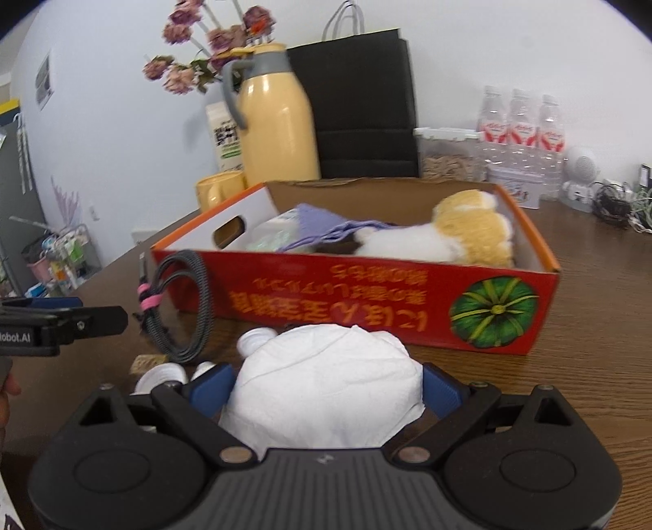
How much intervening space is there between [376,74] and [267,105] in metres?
0.211

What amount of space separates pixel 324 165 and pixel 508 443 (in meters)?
0.620

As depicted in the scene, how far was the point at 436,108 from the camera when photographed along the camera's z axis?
0.527 m

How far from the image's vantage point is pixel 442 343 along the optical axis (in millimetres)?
202

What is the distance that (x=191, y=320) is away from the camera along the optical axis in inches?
10.65

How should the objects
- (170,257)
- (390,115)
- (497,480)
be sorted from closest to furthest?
(497,480), (170,257), (390,115)

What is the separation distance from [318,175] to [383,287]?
1.364 feet

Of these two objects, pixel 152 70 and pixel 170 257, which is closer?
pixel 170 257

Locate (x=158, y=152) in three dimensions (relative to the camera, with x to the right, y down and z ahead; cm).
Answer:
(-60.4, -50.9, 88.1)

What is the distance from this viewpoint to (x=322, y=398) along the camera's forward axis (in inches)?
4.46

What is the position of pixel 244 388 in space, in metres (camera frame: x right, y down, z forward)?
(-0.033, 0.038, 0.116)

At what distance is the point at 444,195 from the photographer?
35.1 centimetres

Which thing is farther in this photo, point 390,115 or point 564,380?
point 390,115

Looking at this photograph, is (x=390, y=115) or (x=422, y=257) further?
(x=390, y=115)

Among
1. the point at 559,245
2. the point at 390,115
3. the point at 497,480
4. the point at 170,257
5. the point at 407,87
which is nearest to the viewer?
the point at 497,480

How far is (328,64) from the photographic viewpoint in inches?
18.57

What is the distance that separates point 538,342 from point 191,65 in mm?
785

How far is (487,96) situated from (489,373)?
0.573 m

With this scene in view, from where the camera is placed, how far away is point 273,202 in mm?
436

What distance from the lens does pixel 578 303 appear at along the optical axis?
8.71 inches

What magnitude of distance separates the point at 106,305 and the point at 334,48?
0.593 meters

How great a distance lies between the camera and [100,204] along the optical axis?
119.3cm

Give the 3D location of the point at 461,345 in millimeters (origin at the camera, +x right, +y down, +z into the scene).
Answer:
(96, 37, 198)
